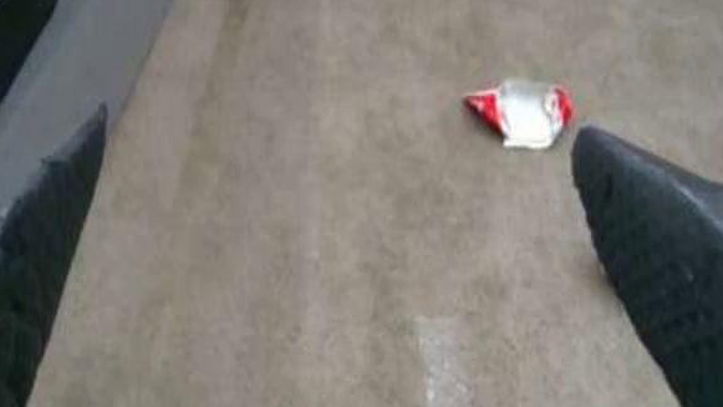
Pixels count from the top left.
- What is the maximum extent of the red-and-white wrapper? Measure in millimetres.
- 148 millimeters
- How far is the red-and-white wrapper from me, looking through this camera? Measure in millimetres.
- 946 millimeters
